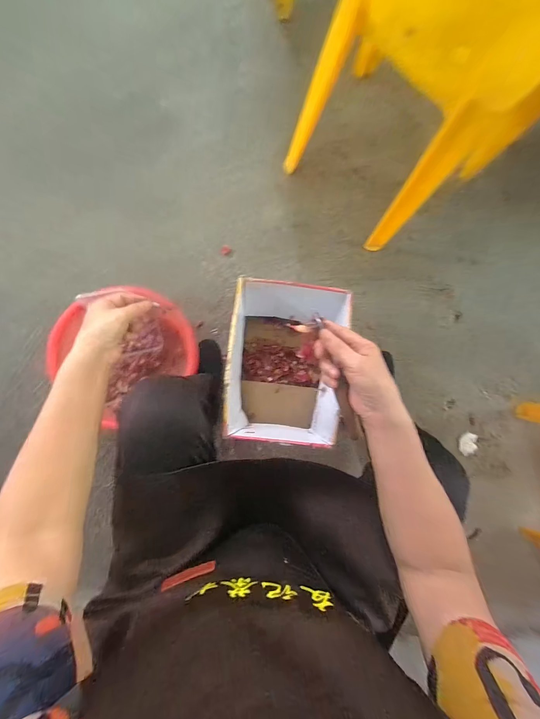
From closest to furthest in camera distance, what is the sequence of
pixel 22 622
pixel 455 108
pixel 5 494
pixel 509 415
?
pixel 22 622
pixel 5 494
pixel 455 108
pixel 509 415

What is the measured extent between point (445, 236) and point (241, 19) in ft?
3.07

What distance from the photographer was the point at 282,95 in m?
0.84

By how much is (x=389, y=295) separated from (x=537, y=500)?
784 mm

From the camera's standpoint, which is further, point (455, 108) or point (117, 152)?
point (117, 152)

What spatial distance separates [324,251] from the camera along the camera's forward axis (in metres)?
0.84

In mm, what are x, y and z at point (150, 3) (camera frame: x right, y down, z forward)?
(-367, -1093, 839)

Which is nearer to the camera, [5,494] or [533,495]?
[5,494]

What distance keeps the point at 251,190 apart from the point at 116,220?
0.40 metres

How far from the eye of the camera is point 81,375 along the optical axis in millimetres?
335

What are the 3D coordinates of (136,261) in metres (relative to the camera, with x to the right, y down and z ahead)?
(-0.385, -0.283, 0.788)

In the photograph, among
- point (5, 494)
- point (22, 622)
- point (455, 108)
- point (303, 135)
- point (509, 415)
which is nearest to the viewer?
point (22, 622)

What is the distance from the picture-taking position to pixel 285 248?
83.4 cm

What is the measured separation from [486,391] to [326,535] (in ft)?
2.42

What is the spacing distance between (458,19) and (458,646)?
732mm

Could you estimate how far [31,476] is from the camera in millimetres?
287

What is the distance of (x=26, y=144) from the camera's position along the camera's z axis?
77.3cm

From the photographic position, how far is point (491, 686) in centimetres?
20.8

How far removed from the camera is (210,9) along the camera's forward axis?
33.67 inches

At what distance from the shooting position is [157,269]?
802mm

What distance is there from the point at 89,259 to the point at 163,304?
1.086 ft

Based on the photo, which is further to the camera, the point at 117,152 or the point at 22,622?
the point at 117,152

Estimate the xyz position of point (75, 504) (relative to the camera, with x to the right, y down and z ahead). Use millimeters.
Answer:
(-213, 159, 300)
